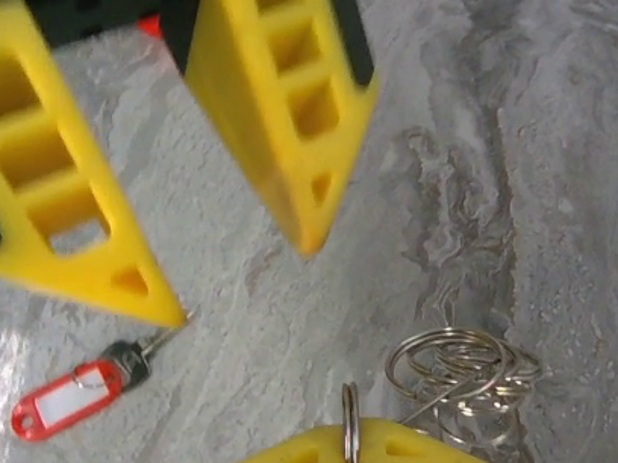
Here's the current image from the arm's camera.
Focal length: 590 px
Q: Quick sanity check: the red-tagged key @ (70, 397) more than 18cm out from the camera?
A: yes
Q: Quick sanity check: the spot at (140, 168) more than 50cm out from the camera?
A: no
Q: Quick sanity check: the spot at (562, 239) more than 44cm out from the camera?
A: no
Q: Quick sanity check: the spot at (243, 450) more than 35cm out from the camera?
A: no
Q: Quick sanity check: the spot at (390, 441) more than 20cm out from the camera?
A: no
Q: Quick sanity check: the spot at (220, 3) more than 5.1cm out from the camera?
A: yes
